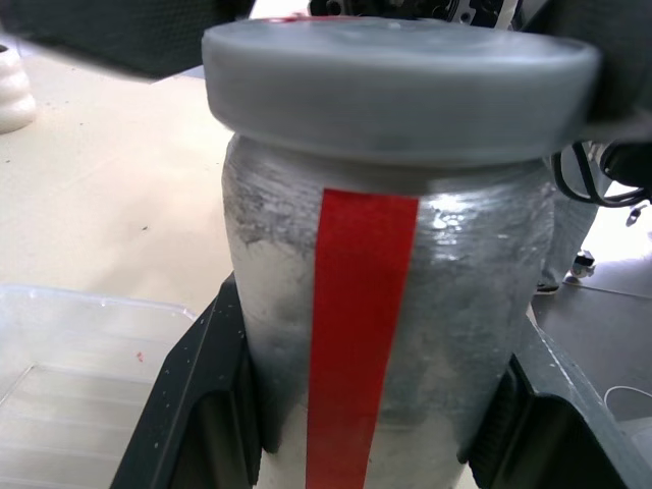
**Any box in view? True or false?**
True.

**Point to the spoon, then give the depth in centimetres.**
Not in this picture.

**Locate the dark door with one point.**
No dark door in view.

